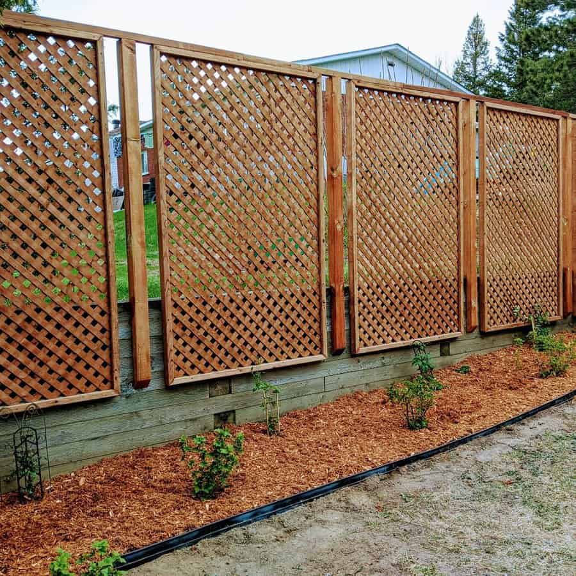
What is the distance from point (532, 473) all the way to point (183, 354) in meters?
1.99

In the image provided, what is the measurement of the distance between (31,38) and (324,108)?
209 centimetres

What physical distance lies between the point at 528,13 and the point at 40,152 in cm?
2353

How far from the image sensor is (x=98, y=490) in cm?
300

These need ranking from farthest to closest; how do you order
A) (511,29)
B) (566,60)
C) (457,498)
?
(511,29)
(566,60)
(457,498)

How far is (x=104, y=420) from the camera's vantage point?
3.29 metres

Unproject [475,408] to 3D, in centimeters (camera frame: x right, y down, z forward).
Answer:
(130, 83, 424)

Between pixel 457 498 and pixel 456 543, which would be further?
pixel 457 498

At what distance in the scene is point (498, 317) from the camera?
5.52 meters

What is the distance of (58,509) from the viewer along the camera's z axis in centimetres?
281

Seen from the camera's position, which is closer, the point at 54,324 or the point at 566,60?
the point at 54,324

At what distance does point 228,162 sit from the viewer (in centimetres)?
369

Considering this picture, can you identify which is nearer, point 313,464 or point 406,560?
point 406,560

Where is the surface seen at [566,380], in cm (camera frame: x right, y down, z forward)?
(221, 74, 486)

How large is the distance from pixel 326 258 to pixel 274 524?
227 centimetres

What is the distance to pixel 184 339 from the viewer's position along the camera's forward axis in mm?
3547

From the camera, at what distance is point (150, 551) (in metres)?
2.38

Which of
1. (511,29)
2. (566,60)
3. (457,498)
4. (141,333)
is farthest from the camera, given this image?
(511,29)

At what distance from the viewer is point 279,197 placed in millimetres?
3932

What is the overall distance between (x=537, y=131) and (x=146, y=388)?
4.46 meters

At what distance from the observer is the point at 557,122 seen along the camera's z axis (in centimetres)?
601

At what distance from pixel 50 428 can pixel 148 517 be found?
0.78 meters

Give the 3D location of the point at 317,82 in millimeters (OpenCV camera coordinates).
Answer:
(199, -1374, 4078)
